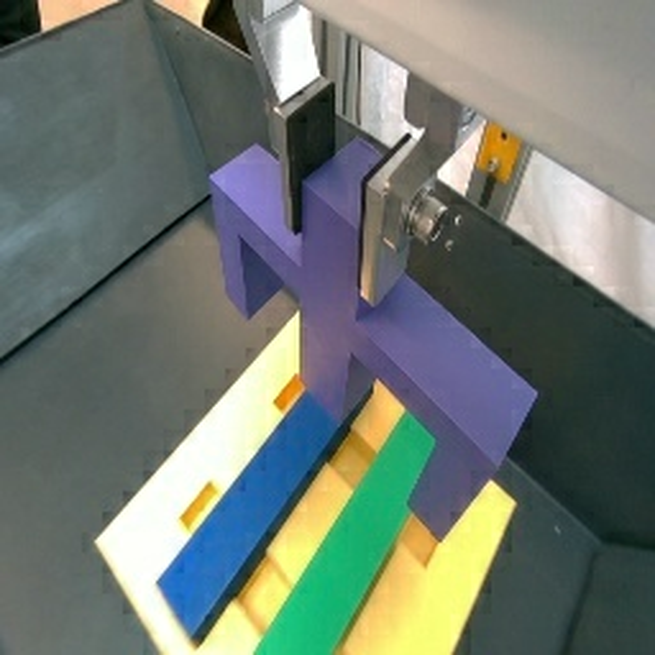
The surface at column 351, row 525 vs the surface at column 390, row 428, which is nearer the lens?
(A) the surface at column 351, row 525
(B) the surface at column 390, row 428

A

Compute the depth of the surface at column 167, row 582 in camera coordinates.
(A) 12.9 cm
(B) 25.6 cm

B

Judging by depth only, is the surface at column 597, row 382 nearer to the viewer than the surface at column 272, row 321?
(A) No
(B) Yes

B

I need to know if the surface at column 520, row 244 is closer than 20 cm to the camera.
(A) Yes
(B) No

B

